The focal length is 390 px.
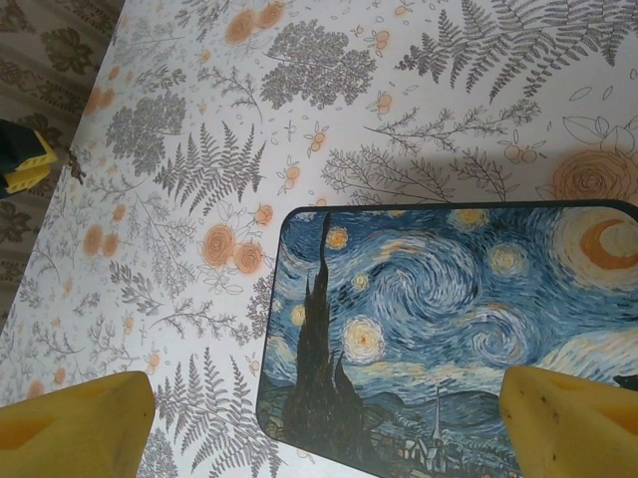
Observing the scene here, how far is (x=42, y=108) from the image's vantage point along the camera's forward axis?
587 mm

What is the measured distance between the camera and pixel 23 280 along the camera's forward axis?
0.55 metres

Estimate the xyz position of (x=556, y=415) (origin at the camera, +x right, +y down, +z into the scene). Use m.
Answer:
(0.045, 0.034, 0.073)

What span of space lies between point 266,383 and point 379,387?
0.07m

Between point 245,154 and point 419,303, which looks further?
point 245,154

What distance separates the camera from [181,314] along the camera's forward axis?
36.8cm

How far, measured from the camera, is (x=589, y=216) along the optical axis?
0.15 meters

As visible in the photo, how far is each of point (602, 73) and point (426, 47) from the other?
11.9 centimetres

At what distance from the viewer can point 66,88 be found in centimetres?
60.6

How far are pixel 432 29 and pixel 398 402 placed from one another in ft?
0.88

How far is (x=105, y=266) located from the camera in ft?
1.47

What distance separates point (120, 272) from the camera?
1.417 ft

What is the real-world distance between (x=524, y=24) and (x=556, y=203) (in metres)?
0.17

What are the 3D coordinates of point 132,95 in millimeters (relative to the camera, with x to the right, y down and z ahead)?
(-246, -186, 500)

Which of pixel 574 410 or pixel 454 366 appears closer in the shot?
pixel 574 410

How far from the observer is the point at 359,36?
1.082ft

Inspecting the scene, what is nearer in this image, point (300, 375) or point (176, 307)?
point (300, 375)
